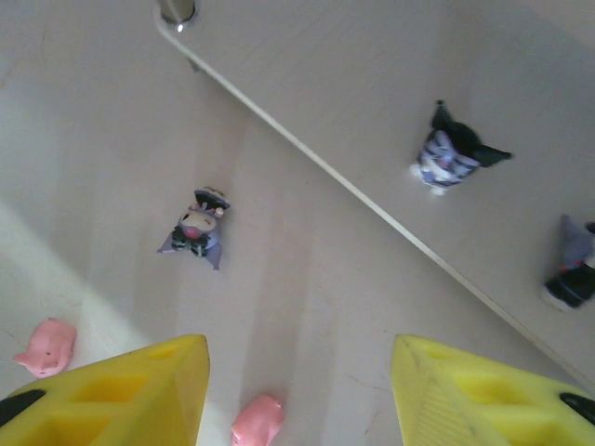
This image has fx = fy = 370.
In the tool frame, the up-or-down offset from the tool line to the pink pig seen at [48, 353] is 14.8 centimeters down.
Horizontally, the pink pig seen at [48, 353] is offset from the gripper to the left.
Compared with the fingertips, the purple figurine seen at [571, 287] sits off to the side by 16.9 centimeters to the right.
Looking down the gripper's axis, the fingertips are behind the purple figurine seen at [571, 287] by 11.6 centimeters.
